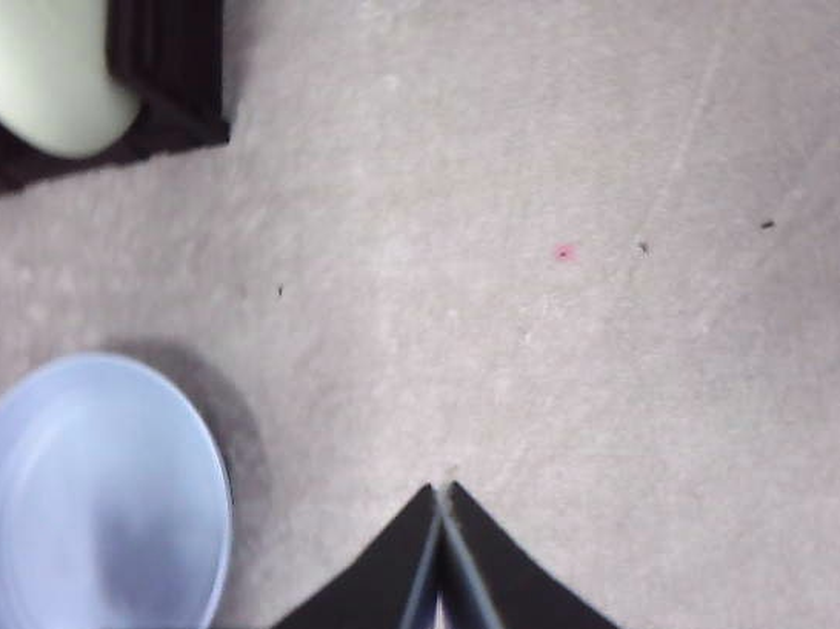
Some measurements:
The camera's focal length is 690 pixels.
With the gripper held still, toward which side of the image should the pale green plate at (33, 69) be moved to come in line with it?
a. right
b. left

a

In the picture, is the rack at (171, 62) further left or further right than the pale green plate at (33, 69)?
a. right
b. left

a

